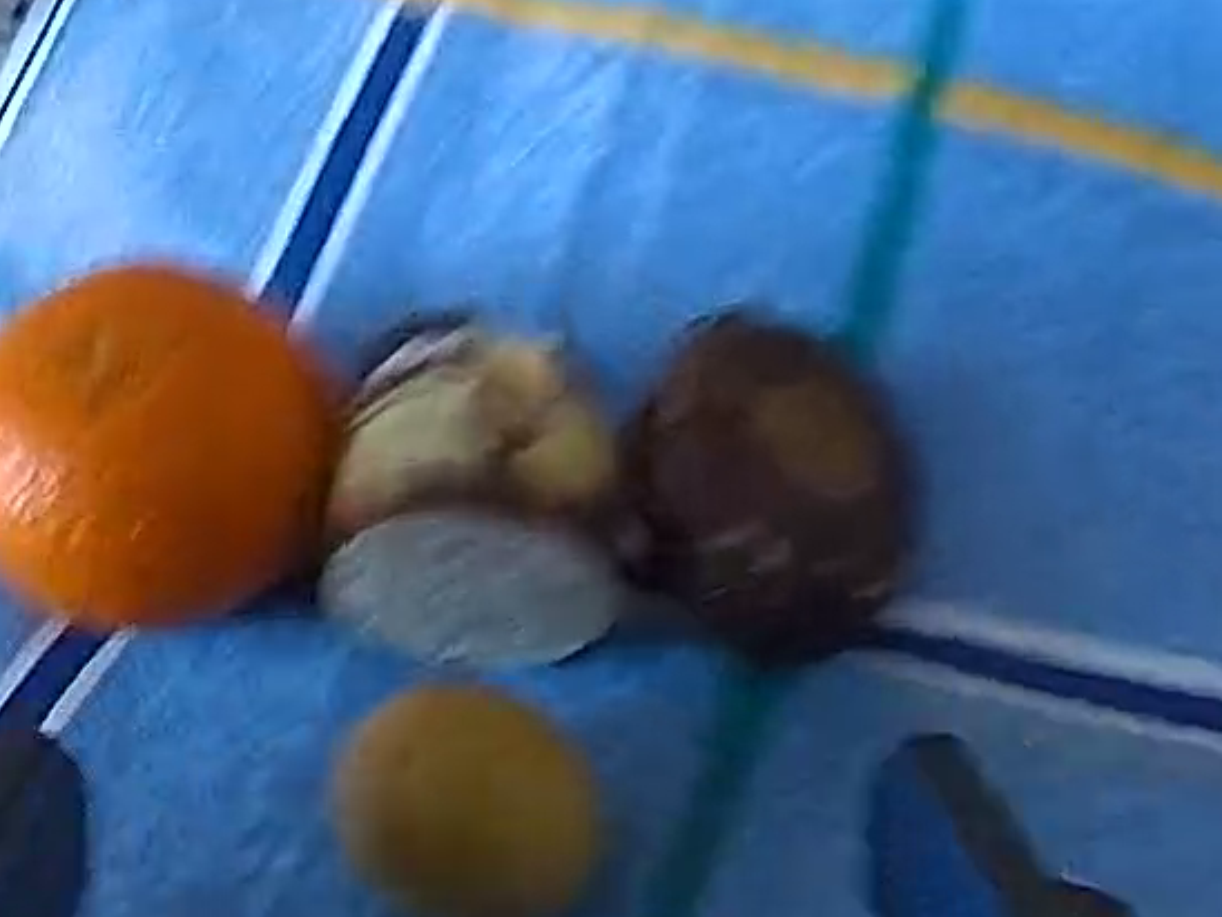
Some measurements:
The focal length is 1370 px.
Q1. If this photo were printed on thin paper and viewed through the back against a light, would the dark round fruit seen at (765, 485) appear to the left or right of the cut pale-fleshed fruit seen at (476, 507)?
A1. Left

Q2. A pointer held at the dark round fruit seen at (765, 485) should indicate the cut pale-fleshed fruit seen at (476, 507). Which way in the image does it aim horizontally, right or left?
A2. Left

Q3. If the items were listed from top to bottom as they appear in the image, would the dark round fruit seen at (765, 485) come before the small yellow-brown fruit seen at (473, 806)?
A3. Yes

